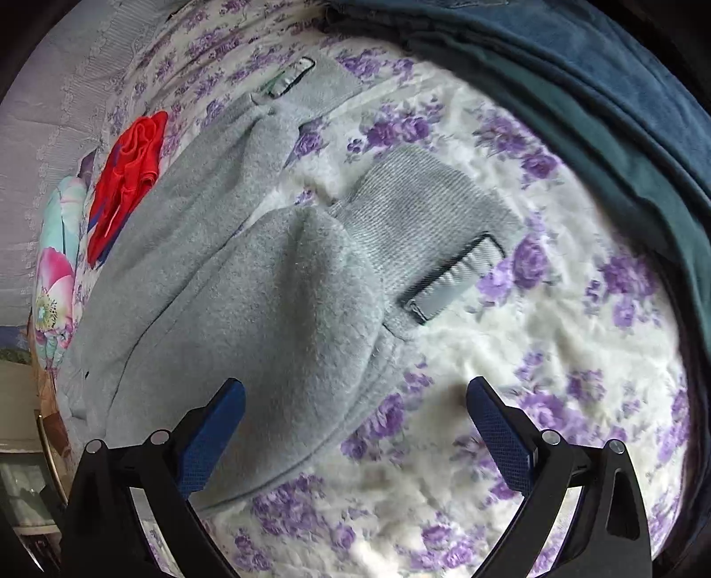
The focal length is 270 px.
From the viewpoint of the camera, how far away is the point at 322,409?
0.350 feet

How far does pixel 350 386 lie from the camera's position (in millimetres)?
105

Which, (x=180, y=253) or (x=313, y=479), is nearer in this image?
(x=313, y=479)

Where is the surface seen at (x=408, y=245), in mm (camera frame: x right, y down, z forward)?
(21, -23, 108)

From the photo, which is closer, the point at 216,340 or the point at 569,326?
the point at 569,326

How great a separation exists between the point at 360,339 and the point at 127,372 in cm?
23.6

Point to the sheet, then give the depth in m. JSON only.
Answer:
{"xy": [533, 400], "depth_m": 0.100}

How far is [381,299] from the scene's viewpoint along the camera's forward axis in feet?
0.35

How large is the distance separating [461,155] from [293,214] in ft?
0.31

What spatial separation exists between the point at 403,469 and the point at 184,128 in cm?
40.8

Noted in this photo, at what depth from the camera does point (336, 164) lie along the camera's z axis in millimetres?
152

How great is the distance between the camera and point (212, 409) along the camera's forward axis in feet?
0.27

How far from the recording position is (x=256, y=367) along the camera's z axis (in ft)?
0.44

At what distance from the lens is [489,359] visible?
0.11 meters

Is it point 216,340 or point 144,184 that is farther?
point 144,184

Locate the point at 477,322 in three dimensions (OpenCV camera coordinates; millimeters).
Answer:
(55, 9, 116)

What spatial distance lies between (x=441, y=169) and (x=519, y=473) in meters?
0.13

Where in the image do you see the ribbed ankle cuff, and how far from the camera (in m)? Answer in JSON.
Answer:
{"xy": [436, 213], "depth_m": 0.106}

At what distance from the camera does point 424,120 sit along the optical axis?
0.445 feet
